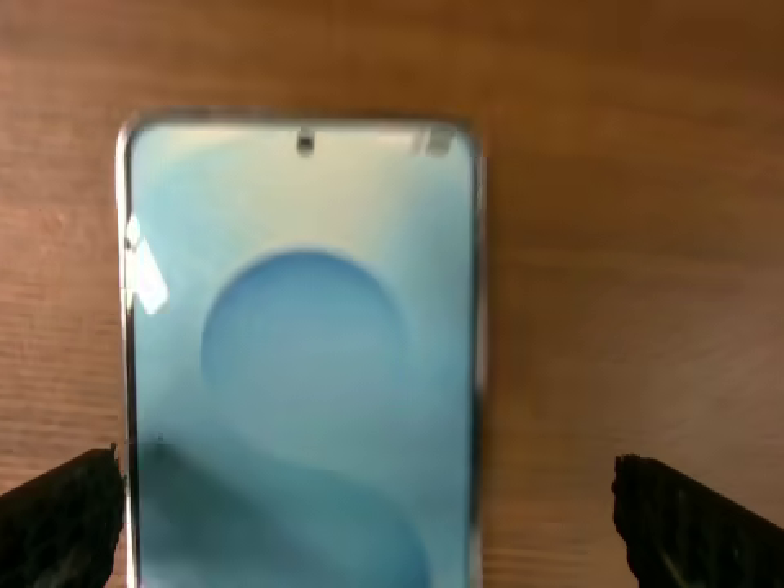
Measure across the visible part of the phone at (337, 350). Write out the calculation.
Real size ≈ 7.3 cm
Edges: (126, 350), (481, 350)
Size in the image = 481 - 126 = 355 px
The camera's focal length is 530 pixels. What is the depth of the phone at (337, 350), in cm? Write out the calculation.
Depth = focal length * real size / size in the image = 530 * 7.3 / 355 = 10.9 cm
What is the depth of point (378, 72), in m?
0.112
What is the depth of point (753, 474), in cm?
12.6
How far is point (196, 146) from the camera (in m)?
0.102
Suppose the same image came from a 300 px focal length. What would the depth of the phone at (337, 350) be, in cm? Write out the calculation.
Depth = focal length * real size / size in the image = 300 * 7.3 / 355 = 6.2 cm
